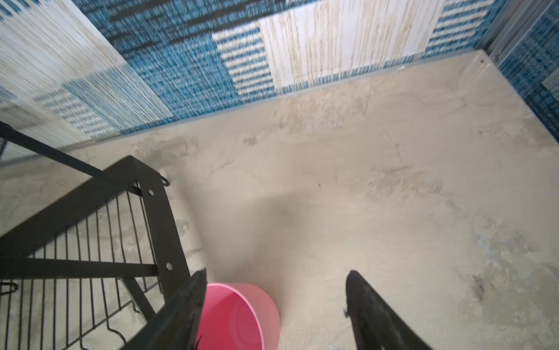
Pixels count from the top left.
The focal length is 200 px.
how far in front of the tool tip is the opaque pink tumbler at [239, 321], along the approach
Round it. 7 cm
hmm, the opaque pink tumbler at [239, 321]... left of my hand or right? Left
in gripper-cam coordinates, is the opaque pink tumbler at [239, 321] an up move or a down move? Down
